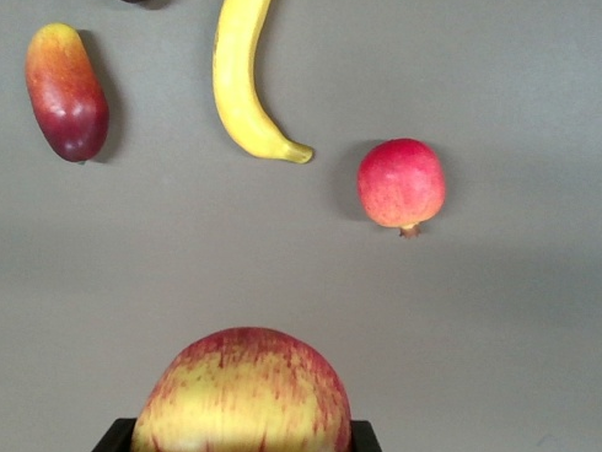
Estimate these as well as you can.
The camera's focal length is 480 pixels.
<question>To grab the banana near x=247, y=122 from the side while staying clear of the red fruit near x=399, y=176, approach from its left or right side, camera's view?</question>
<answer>left</answer>
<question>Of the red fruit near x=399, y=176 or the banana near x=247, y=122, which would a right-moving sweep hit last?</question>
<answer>the red fruit</answer>
